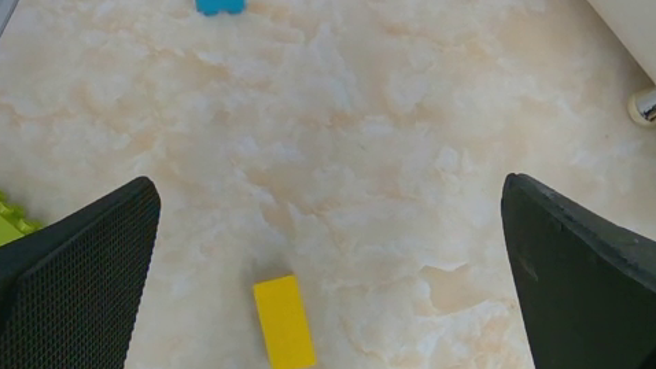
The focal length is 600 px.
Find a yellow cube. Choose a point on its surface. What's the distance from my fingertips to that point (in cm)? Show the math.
Where the fingertips would meet: at (329, 189), depth ≈ 14.9 cm
Yellow cube: at (277, 294), depth ≈ 33.2 cm
Forward = object depth − fingertip depth = 33.2 − 14.9 = 18.3 cm
Right of the fingertips ≈ -2.9 cm
Down from the fingertips ≈ 8.2 cm
Distance = √(forward² + right² + down²) = √(18.3² + (-2.9)² + 8.2²) = 20.3 cm
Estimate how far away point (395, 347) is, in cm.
35.1
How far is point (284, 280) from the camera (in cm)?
33.4
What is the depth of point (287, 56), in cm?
39.1
